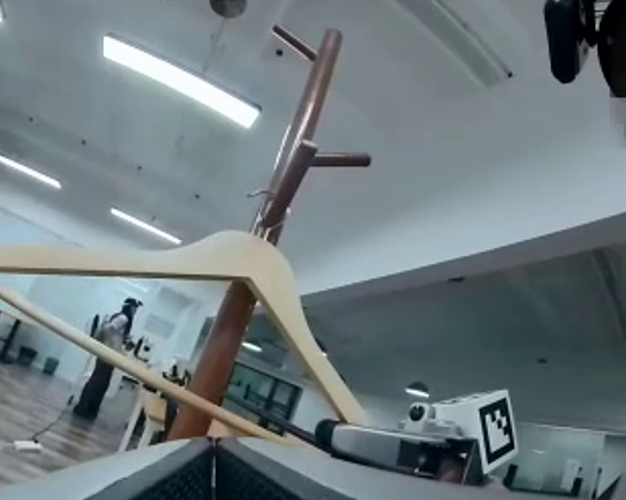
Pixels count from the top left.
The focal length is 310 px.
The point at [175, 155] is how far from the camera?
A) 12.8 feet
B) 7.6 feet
A

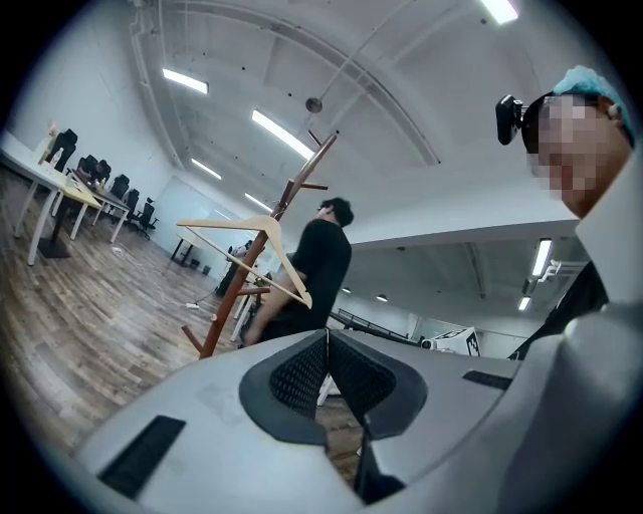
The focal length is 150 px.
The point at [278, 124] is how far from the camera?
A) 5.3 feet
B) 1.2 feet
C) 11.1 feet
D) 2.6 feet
A

